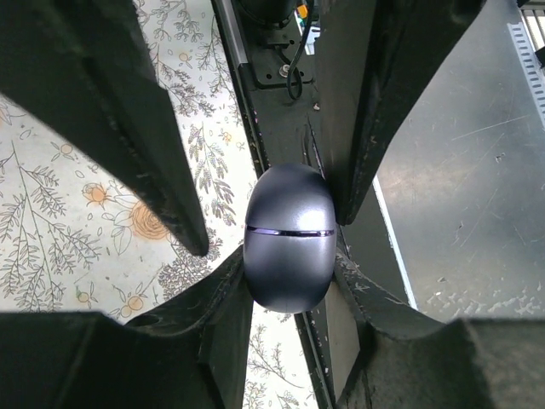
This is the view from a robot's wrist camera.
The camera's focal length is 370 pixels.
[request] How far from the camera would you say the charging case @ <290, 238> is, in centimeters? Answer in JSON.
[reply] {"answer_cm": 10.0}
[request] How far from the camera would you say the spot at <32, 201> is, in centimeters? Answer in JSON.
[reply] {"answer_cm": 32.1}
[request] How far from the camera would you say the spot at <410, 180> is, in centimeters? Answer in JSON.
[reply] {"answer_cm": 44.3}
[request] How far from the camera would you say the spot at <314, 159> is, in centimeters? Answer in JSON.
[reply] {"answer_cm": 41.0}
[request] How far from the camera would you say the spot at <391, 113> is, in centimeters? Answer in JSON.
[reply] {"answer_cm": 8.0}
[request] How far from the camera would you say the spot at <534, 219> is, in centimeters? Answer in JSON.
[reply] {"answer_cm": 49.6}
